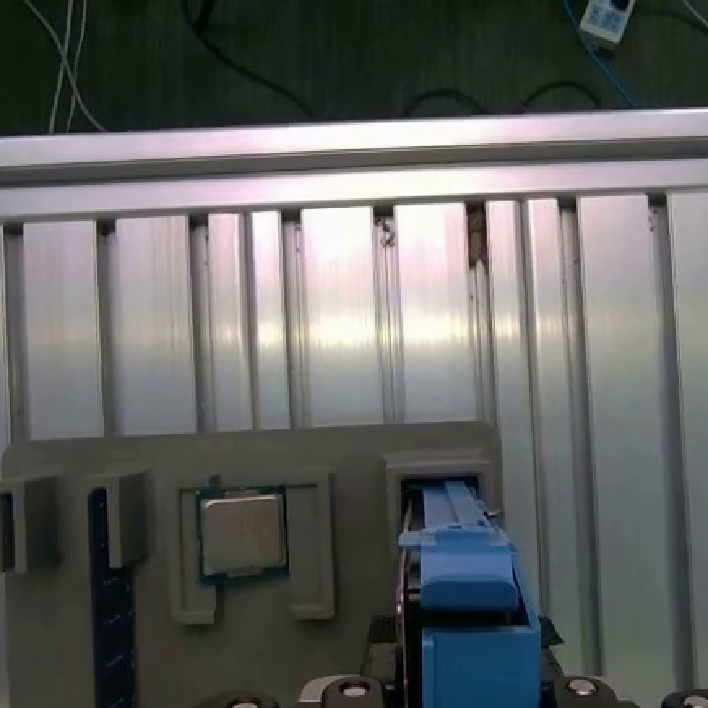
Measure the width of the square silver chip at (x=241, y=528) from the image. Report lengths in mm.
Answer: 31
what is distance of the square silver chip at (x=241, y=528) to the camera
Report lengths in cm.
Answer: 25.6
